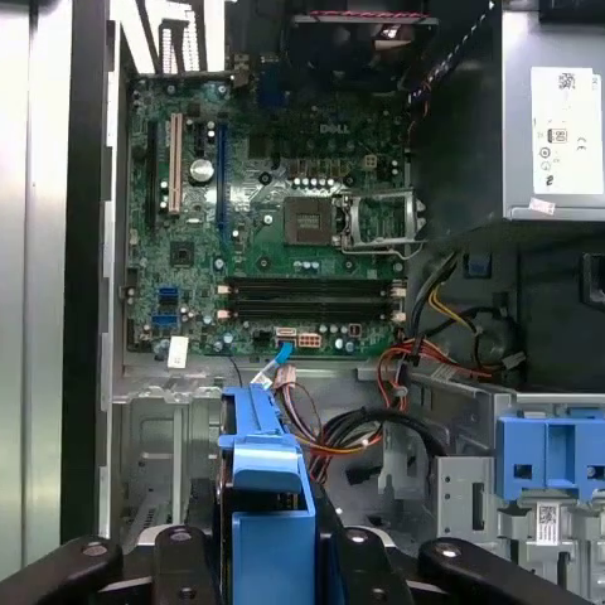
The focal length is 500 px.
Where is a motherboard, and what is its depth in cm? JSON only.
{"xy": [272, 207], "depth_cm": 43.9}
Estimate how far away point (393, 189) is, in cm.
42.0
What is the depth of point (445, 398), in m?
0.356
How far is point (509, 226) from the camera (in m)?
0.318
